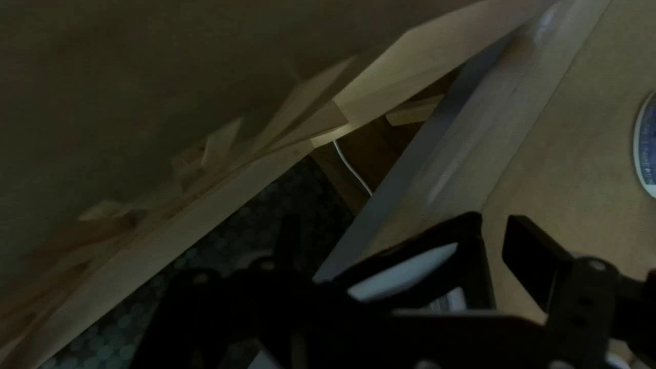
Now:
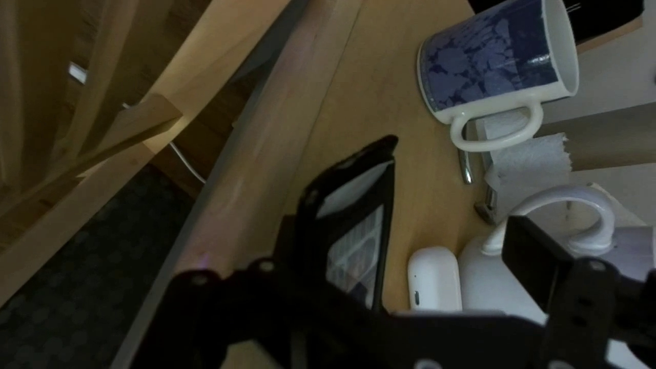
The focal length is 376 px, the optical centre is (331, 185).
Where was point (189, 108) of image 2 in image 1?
[356, 119]
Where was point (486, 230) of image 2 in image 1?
out of view
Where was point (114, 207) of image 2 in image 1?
[274, 191]
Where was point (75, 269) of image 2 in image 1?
[235, 238]
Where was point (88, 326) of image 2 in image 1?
hidden
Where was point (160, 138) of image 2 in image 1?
[323, 137]
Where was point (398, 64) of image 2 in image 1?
[607, 125]
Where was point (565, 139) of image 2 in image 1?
out of view
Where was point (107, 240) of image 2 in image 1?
[263, 219]
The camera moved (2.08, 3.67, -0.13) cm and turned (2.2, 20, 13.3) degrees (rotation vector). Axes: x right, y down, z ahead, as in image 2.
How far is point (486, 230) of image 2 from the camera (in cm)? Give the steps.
Match in image 1: out of view, so can't triangulate
Depth ≈ 36.8 cm
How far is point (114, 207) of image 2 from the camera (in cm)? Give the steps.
Match in image 1: (274, 191)
Lens distortion: small
Without the rotation = (274, 191) rotated by (-2.2, -20, -13.3) degrees = (132, 238)
Parallax in y = 238 - 207 = 31 px
Pixels from centre = 238 - 185 = 53 px
Depth = (focal length * move down - pixels from centre * move ahead) / parallax = (376 * 3.67 - 53 * (-0.13)) / 31 = (1379.92 - (-6.89)) / 31 = 1386.81 / 31 = 44.7 cm
